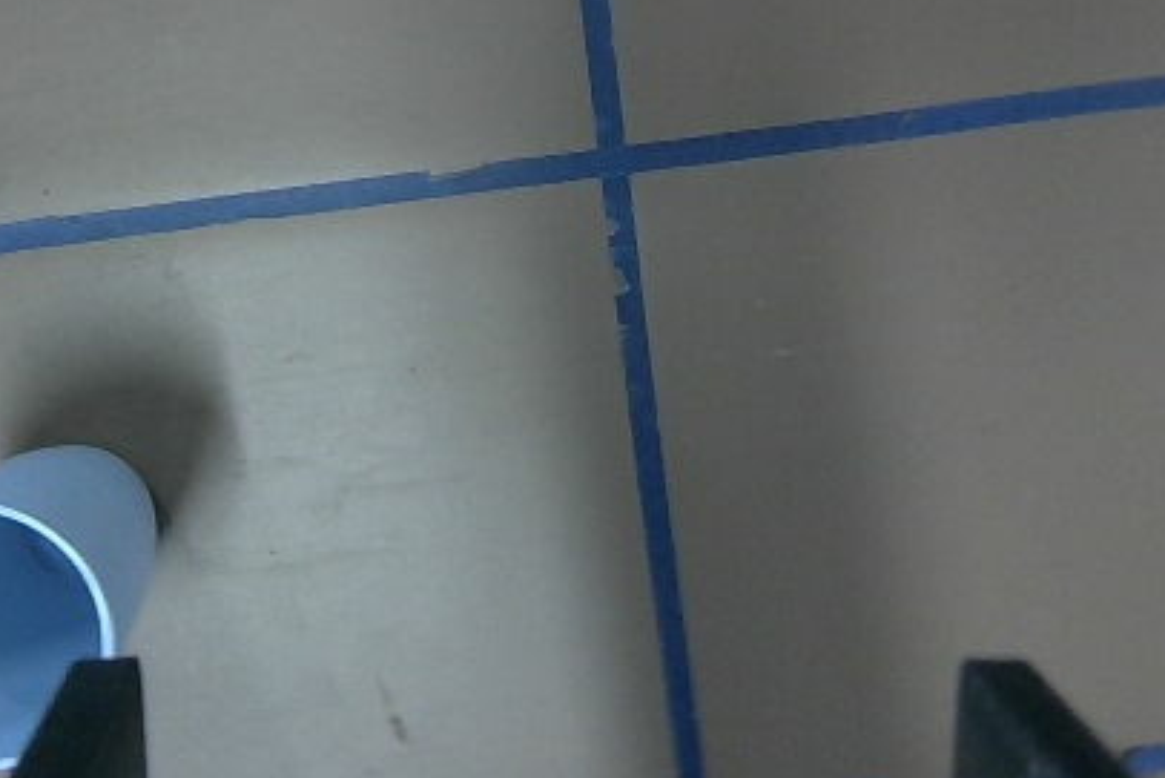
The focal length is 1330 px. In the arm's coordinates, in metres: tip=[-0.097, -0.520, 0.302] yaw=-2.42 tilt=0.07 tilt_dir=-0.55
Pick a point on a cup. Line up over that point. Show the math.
Cup: pixel (12, 578)
Going straight down, the gripper lands at: (500, 334)
Error right in the picture ≈ -0.172 m
Error up in the picture ≈ -0.080 m
Picture right, in the arm's axes = (cos(yaw), sin(yaw)) = (cos(-2.42), sin(-2.42)) = (-0.751, -0.661)
Picture up, in the arm's axes = (-sin(yaw), cos(yaw)) = (0.661, -0.751)
Move = error right * picture right + error up * picture up = -0.172 * (-0.751, -0.661) + (-0.080) * (0.661, -0.751) = (0.076, 0.174) m
New position = tip + move = (-0.097, -0.520) + (0.076, 0.174) = (-0.021, -0.346) m
Length of the move = sqrt(0.076^2 + 0.174^2) = 0.190 m
Lined up to begin with (within 0.02 m)? 0.190 >= 0.02, so no
